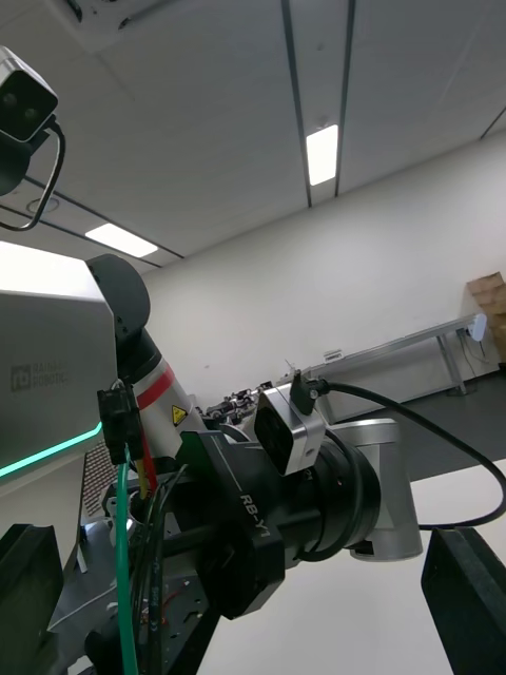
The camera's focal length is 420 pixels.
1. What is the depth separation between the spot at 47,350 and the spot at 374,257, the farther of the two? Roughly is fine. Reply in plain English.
By about 481cm.
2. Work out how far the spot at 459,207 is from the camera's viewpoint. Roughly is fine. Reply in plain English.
Approximately 489cm.
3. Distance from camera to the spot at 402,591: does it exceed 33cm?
Yep.
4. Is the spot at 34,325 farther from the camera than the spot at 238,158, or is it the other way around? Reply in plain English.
The farther one is the spot at 238,158.
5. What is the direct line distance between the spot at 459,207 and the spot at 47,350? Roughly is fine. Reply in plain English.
Estimated: 554cm.
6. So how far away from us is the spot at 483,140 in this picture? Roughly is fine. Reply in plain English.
I'd estimate 487cm.
